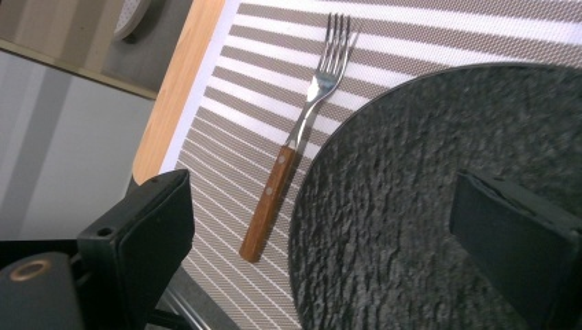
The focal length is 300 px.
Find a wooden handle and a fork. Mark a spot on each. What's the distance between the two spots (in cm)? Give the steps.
Wooden handle: pixel (265, 211), depth ~ 23.4 cm
Fork: pixel (332, 65), depth ~ 23.2 cm
Offset in the image plane ~ 12.5 cm
Depth offset = 23.4 - 23.2 = 0.2 cm
Straight-line distance = sqrt(offset in the image plane**2 + depth offset**2) = sqrt(12.5**2 + 0.2**2) = 12.5 cm
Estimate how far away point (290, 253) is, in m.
0.201
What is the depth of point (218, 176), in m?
0.284
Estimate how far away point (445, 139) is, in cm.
16.8
